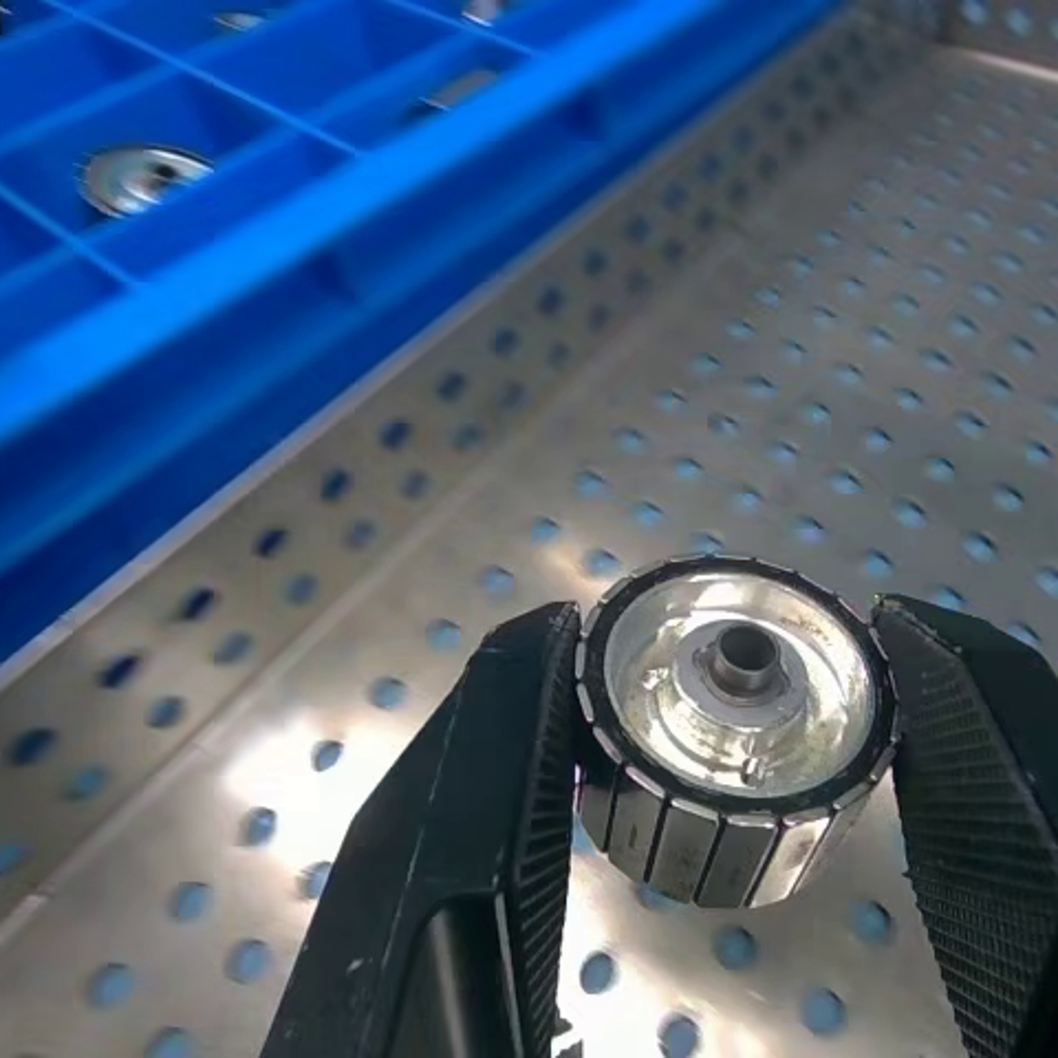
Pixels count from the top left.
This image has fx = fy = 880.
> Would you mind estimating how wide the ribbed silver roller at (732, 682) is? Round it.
It measures about 3 centimetres.
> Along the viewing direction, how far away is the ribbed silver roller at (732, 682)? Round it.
Close to 9 centimetres.
